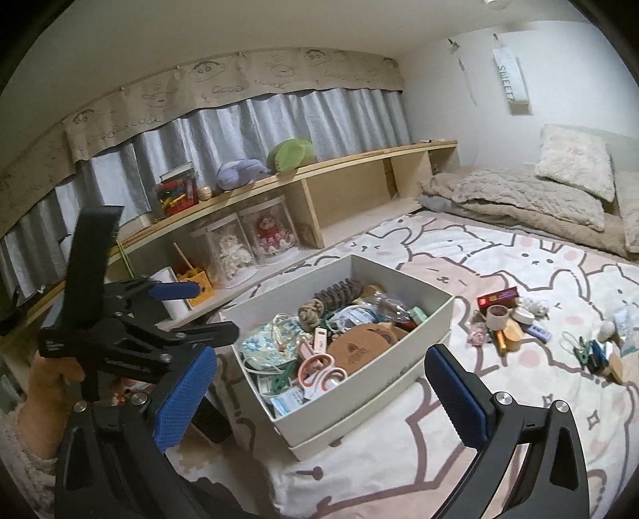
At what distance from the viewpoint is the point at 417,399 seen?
312 mm

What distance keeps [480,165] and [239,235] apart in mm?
1304

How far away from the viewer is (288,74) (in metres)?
0.861

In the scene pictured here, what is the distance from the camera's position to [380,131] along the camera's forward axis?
120.3 centimetres

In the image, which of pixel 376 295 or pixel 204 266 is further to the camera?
pixel 204 266

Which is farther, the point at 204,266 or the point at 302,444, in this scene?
the point at 204,266

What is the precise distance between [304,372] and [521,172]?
1099 millimetres

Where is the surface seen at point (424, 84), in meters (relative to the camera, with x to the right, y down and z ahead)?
(0.621, -1.156, 1.067)

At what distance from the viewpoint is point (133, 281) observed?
203mm

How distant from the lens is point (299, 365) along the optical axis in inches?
13.82

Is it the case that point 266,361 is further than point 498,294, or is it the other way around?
point 498,294

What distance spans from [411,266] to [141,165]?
1043 millimetres

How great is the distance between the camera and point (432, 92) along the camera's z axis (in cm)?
106.2

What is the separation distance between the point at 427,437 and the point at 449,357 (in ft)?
0.819

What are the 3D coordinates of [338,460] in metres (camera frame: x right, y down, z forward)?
(0.021, 0.241, 0.255)

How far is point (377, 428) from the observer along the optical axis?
0.940ft

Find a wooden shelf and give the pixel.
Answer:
[340, 168]

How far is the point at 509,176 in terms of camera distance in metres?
0.718
